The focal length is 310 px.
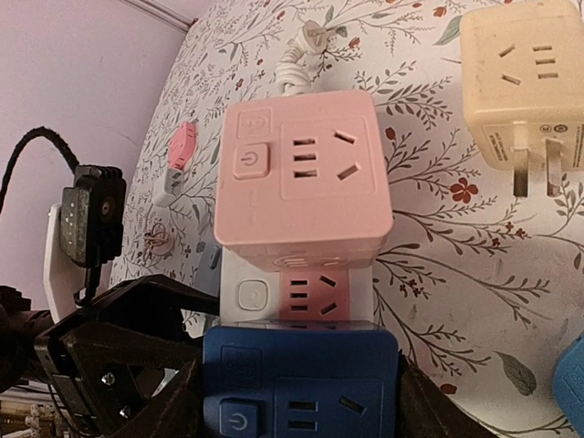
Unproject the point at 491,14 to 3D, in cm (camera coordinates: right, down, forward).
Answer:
(8.1, -8.3, 9.0)

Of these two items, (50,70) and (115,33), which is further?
(115,33)

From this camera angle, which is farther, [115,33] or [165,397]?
[115,33]

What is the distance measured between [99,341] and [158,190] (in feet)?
0.990

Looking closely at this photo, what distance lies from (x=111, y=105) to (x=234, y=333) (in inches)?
29.57

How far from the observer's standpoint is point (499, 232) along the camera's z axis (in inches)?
4.96

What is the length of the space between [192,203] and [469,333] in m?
0.318

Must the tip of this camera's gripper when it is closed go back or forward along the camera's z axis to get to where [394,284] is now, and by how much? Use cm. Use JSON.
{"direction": "forward", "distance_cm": 6.7}

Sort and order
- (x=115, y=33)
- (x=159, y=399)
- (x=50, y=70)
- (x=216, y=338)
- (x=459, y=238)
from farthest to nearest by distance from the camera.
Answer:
(x=115, y=33) > (x=50, y=70) > (x=459, y=238) > (x=216, y=338) > (x=159, y=399)

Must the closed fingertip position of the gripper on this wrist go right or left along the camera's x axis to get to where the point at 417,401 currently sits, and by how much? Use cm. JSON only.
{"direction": "right", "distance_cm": 3.1}

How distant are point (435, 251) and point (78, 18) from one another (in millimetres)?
874

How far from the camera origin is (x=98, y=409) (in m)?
0.113

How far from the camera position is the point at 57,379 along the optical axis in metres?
0.112

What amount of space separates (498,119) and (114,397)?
0.671ft

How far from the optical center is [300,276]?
14.5 centimetres

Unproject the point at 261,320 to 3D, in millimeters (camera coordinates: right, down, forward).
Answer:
(-14, 45, 131)

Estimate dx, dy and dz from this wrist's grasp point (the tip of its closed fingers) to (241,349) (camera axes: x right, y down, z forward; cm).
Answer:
(-1.7, -1.3, -0.7)

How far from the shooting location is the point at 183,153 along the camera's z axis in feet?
1.297

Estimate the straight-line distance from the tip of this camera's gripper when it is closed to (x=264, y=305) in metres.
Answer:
0.058

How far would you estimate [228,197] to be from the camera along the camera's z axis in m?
0.103

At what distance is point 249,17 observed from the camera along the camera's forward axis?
40.6 centimetres

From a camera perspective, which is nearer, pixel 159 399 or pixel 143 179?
pixel 159 399

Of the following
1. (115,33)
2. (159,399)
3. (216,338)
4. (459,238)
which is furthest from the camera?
(115,33)

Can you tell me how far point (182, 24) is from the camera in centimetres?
70.7

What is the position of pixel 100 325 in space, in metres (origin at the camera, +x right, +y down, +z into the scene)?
(-0.095, 0.053, 0.126)

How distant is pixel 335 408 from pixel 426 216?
0.369 ft

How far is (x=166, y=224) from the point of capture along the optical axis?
0.405 m
